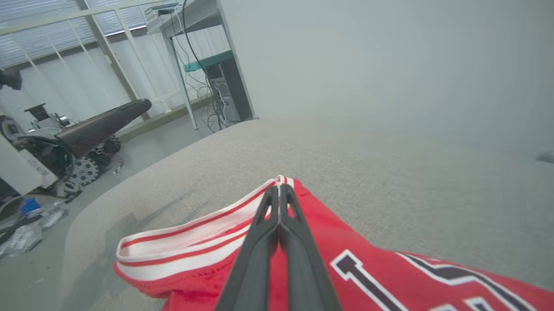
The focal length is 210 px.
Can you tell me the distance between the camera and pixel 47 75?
178.0 centimetres

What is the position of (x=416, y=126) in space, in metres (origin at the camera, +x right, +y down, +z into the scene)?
(0.359, -0.121, 0.539)

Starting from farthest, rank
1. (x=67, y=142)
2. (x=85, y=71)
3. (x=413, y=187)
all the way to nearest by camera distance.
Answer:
(x=85, y=71) > (x=413, y=187) > (x=67, y=142)

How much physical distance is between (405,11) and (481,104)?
253mm

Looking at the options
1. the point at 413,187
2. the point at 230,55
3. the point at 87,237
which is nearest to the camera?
the point at 413,187

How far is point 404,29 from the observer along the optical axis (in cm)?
45.4

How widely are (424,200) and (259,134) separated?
1.113 feet

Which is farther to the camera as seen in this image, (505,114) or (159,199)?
(505,114)

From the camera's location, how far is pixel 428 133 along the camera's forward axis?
525 mm

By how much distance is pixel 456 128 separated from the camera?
47.9cm

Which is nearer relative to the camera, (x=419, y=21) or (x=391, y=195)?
(x=391, y=195)

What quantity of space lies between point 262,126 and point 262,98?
458mm

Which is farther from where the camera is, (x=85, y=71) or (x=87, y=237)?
(x=85, y=71)

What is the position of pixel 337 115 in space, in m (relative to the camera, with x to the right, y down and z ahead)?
(0.200, -0.189, 0.692)

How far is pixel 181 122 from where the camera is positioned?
2.084 meters

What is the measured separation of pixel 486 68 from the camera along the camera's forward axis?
0.392 meters

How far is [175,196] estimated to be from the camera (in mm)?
334

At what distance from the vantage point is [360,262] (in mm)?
116

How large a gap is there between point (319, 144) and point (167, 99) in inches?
94.22

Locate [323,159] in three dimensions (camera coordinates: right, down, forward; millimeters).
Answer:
(70, -21, 316)

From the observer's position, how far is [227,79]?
1.429m

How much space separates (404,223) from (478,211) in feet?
0.214

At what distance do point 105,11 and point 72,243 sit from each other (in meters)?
2.533
